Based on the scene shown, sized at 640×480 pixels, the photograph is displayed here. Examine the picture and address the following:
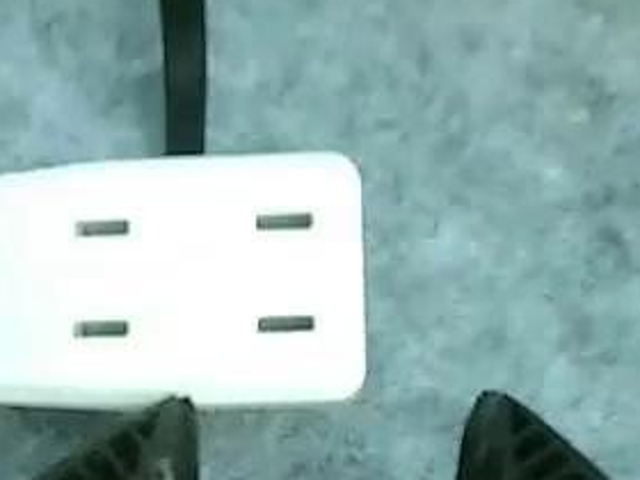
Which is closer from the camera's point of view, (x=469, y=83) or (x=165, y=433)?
(x=165, y=433)

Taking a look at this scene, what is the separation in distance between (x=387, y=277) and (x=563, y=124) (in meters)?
0.032

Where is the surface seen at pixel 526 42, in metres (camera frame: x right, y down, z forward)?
(0.028, -0.027, 0.140)

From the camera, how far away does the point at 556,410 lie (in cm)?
15.6

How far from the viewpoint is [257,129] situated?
0.458 ft

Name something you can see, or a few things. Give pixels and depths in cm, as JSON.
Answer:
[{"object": "outlet block", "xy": [161, 277], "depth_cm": 12.3}]

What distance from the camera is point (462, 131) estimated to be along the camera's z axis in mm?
142

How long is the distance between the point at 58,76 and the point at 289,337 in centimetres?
4.7

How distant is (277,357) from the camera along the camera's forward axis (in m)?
0.126

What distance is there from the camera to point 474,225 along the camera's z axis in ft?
0.480

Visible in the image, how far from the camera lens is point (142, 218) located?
123 millimetres

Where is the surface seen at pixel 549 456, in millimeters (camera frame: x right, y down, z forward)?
(26, 24, 116)

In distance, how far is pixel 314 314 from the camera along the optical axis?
125 millimetres

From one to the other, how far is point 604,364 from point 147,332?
7.0 cm

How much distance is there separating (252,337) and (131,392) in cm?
1.7

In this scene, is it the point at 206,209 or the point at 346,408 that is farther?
the point at 346,408

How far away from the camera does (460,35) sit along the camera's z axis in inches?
5.45
